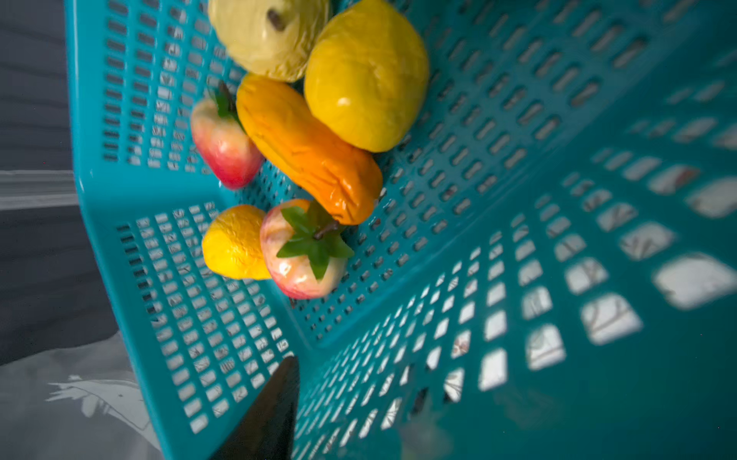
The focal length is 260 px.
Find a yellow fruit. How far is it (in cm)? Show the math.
Pixel: (367, 77)
Endpoints: (320, 35), (417, 113)
Span in pixels = √((417 − 320)² + (113 − 35)²) = 124 px
True span ≈ 5.2 cm
Depth = focal length × true span ÷ span in pixels = 260 × 5.2 ÷ 124 = 10.9 cm
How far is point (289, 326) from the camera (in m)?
0.232
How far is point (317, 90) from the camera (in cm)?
11.3
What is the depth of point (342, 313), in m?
0.197
